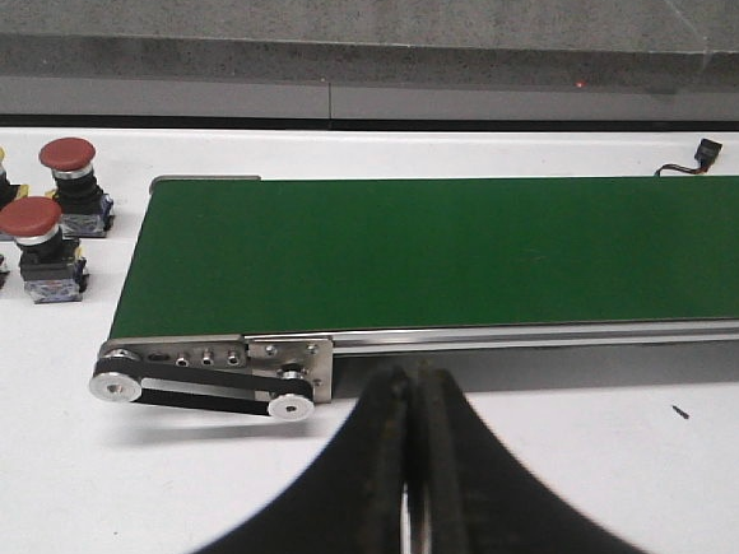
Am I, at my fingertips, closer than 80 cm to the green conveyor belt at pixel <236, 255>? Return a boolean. true
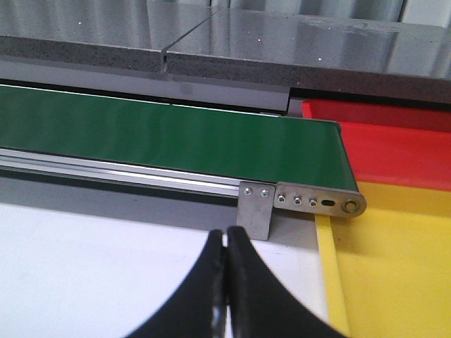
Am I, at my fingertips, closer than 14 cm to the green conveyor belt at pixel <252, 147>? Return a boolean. false
